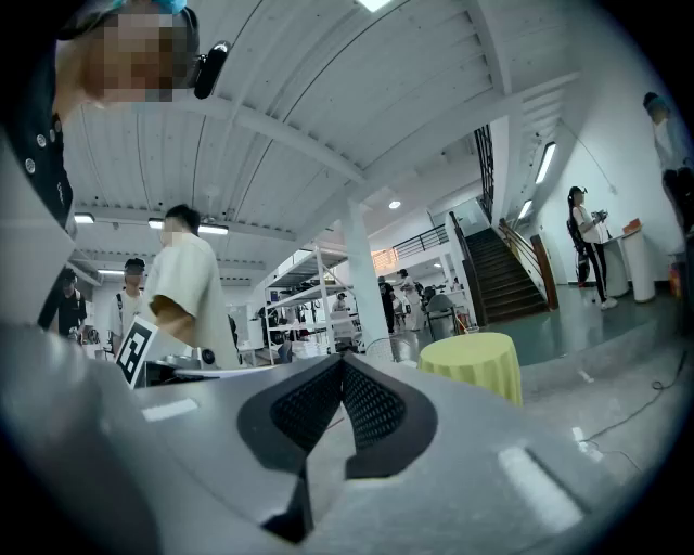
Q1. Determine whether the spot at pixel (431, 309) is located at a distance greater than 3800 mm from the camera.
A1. no

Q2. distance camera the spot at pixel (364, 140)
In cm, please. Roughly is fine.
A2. Roughly 155 cm from the viewpoint.

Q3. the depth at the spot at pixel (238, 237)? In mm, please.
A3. About 2985 mm.

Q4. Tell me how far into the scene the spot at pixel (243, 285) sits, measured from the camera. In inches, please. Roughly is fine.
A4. It's about 215 in away.

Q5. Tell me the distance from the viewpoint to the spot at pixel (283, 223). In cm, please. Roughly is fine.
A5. Estimated at 290 cm.

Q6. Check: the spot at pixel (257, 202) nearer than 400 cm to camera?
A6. yes

